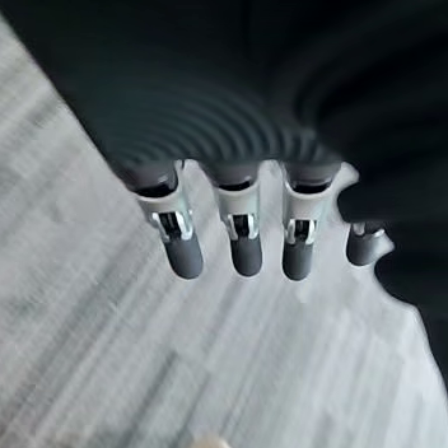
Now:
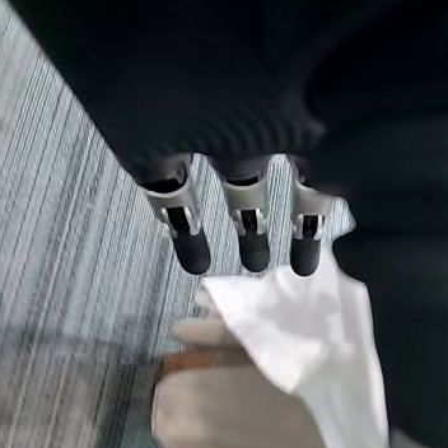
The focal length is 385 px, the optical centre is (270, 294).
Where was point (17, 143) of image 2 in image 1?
[65, 235]
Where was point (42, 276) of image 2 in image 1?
[38, 367]
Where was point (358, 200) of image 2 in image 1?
on the gripper
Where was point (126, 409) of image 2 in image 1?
out of view
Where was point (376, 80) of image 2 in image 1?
on the gripper
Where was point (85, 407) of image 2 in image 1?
out of view
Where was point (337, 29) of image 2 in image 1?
on the gripper
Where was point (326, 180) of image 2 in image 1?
on the gripper
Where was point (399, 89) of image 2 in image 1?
on the gripper
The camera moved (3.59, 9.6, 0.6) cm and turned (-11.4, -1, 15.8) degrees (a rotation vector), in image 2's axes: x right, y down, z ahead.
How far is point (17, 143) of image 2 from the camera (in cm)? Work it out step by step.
In image 1: (65, 235)
Lens distortion: small
With the camera's turn undone = (65, 235) rotated by (11.4, 1, -15.8) degrees = (47, 215)
Disparity in y = 215 - 143 = 72 px
Pixels from centre = 215 - 294 = -79 px
Depth = (focal length × move down - pixels from centre × move ahead) / disparity = (385 × 9.6 - (-79) × 0.6) / 72 = (3696 - (-47.4)) / 72 = 3743.4 / 72 = 52.0 cm
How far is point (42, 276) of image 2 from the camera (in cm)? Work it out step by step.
In image 1: (38, 367)
Lens distortion: small
With the camera's turn undone = (38, 367) rotated by (11.4, 1, -15.8) degrees = (71, 347)
Disparity in y = 347 - 276 = 71 px
Pixels from centre = 347 - 294 = 53 px
Depth = (focal length × move down - pixels from centre × move ahead) / disparity = (385 × 9.6 - 53 × 0.6) / 71 = (3696 - 31.8) / 71 = 3664.2 / 71 = 51.6 cm
